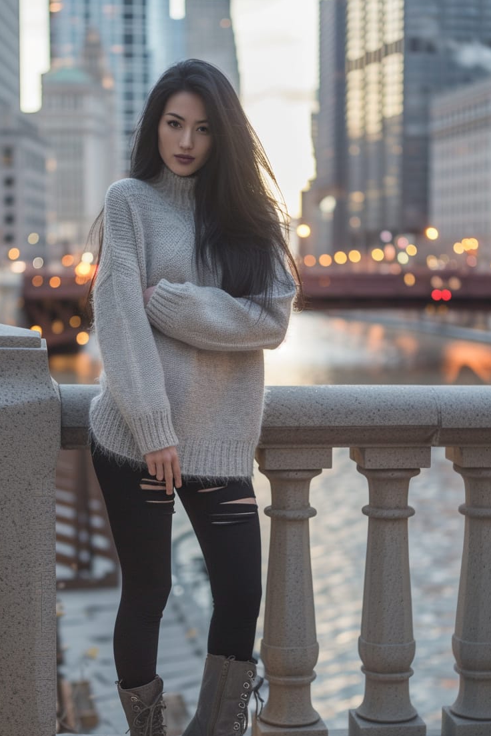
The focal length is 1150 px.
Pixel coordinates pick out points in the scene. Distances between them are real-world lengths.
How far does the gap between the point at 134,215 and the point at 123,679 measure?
1307mm

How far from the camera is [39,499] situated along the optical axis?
3.19 m

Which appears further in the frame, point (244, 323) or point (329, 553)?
point (329, 553)

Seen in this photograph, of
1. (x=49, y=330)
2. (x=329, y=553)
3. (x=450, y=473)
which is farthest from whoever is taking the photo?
(x=49, y=330)

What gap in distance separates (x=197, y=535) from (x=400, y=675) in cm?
83

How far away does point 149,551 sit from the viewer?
3159 mm

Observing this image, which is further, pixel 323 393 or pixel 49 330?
pixel 49 330

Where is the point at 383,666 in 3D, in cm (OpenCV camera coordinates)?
(42, 92, 353)

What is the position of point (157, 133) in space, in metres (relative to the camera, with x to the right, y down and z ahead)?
(-0.25, -0.68, 3.34)

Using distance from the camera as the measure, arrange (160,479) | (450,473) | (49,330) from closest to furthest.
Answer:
(160,479), (450,473), (49,330)

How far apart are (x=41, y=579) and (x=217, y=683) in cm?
58

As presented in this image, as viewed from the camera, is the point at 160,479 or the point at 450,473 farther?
the point at 450,473

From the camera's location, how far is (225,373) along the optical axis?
10.4 feet

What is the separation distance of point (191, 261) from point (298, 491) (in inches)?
31.1

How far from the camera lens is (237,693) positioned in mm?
3266

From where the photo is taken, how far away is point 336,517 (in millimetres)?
30073

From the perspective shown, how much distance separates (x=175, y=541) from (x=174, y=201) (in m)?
22.9

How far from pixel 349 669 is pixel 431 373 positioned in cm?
2651

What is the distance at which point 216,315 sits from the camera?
308cm

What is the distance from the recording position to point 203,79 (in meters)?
3.22

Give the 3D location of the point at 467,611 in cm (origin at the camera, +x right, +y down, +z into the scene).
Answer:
(69, 75, 355)

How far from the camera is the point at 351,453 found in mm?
3574

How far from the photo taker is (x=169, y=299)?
3.07 meters
